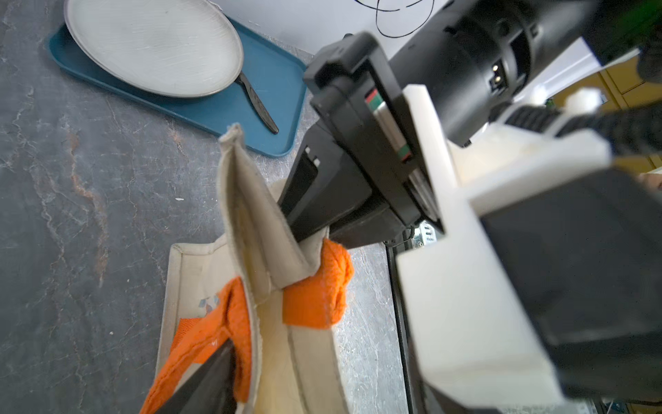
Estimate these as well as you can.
wrist view, fingers at the blue tray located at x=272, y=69, up or down? Answer in a sentence.
Answer: Going by the hand-eye camera, the hand must shift toward the blue tray up.
How much more must the gripper move forward for its fingers to be level with the blue tray? (Unit: centimetres) Roughly is fine. Answer in a sentence.
Answer: The fingertips would come level with the blue tray after a forward move of 42cm.
What direction, left or right, puts the gripper in line with the blue tray? Answer in a sentence.
Answer: The blue tray lies to the gripper's left.
